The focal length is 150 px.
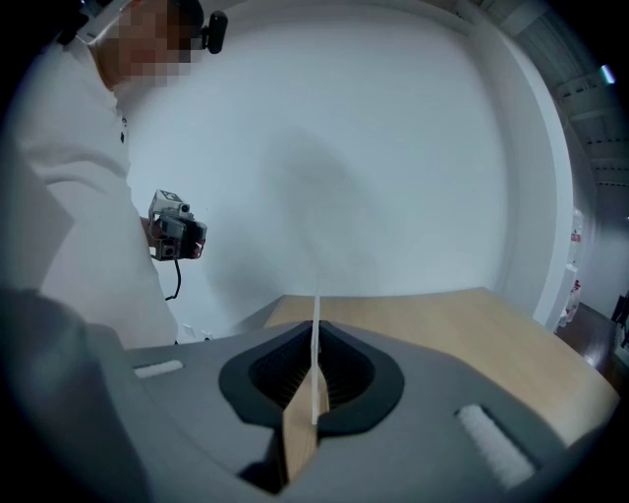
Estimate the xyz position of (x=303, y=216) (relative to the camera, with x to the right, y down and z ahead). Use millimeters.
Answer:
(-43, -116, 501)

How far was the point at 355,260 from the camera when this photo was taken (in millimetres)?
519

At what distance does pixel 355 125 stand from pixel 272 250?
0.539m

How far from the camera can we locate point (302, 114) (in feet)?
1.382

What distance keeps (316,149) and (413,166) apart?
0.346m

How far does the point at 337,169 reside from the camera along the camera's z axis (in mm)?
459

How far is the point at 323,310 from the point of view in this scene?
0.472 meters

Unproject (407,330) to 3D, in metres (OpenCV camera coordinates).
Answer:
(0.265, 0.233, 0.360)

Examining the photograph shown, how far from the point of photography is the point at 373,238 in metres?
0.498

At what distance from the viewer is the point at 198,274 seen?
588 millimetres

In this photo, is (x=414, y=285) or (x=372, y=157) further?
(x=414, y=285)

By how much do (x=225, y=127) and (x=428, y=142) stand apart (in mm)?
797

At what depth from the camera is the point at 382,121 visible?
40.5 cm

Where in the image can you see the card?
(315, 344)

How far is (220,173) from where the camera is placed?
19.16 inches

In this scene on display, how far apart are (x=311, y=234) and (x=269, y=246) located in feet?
0.523

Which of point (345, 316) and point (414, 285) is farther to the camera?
point (414, 285)
